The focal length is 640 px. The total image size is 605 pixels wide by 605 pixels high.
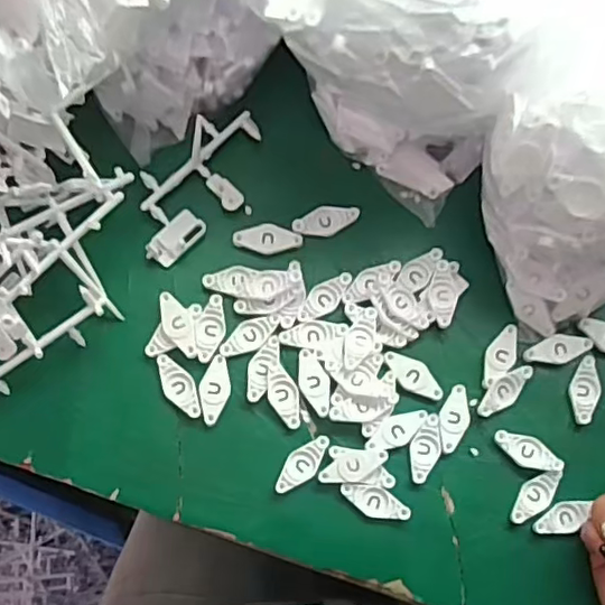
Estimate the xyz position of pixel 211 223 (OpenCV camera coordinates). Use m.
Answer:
(-0.074, -0.057, 0.541)

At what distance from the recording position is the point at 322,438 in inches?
18.86

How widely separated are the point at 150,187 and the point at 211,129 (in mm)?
71

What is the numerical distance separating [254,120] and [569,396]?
1.118 ft

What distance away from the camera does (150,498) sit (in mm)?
460

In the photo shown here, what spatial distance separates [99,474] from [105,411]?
0.160 ft

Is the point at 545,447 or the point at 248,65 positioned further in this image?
the point at 248,65

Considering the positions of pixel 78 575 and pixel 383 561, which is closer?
pixel 383 561

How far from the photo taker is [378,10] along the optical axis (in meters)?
0.431

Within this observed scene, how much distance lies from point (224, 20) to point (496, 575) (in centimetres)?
45.4

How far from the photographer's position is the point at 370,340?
50.7 cm

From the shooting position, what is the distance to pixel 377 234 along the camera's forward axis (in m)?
0.544

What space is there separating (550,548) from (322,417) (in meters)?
0.203

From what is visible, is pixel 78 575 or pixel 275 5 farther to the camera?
pixel 78 575

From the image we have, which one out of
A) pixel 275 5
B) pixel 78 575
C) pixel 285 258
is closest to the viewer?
pixel 275 5

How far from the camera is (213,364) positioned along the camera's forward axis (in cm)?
49.3

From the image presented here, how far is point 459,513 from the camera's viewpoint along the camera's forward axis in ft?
1.535

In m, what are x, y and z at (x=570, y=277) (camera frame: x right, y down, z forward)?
(0.203, -0.013, 0.507)

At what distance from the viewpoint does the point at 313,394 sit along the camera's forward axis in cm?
48.9

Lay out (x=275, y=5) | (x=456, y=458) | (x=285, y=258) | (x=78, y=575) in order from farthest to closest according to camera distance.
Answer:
(x=78, y=575), (x=285, y=258), (x=456, y=458), (x=275, y=5)

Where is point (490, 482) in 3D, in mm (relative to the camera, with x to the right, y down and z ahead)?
(146, 141, 477)

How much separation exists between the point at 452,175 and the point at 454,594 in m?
0.336

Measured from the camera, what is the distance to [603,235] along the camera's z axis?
465mm
